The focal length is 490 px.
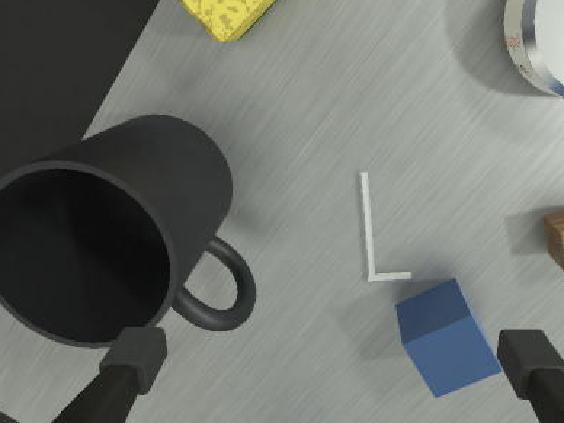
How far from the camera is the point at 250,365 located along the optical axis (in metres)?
0.333

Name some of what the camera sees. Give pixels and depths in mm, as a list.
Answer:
- mug (102, 239): 283 mm
- hex key (369, 236): 284 mm
- cube (445, 339): 261 mm

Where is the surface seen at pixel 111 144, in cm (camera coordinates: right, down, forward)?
(-7.2, -2.9, 21.2)

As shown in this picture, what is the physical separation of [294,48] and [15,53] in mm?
157

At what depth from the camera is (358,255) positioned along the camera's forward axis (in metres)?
0.294

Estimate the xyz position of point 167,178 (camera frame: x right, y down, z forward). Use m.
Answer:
(-0.048, -0.015, 0.211)

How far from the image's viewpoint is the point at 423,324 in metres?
0.270

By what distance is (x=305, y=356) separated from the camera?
1.067 feet

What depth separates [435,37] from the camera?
24.4 cm

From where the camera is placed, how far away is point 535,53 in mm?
210

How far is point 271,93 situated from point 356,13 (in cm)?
6.2

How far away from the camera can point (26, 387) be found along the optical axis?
0.363 meters

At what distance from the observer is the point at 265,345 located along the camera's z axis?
1.069 feet
